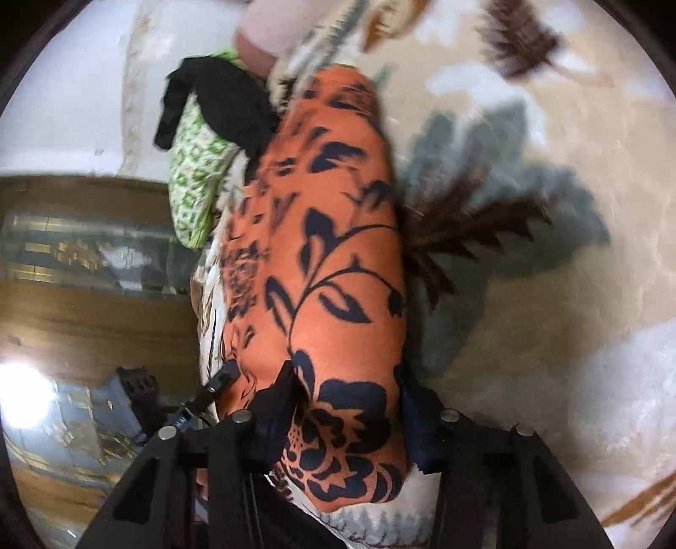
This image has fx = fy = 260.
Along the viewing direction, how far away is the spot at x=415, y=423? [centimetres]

7.7

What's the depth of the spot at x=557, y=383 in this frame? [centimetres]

6.7

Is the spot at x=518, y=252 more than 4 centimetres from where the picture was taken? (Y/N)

Y

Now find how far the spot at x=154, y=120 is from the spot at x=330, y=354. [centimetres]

124.0

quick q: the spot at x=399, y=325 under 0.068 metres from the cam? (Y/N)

N

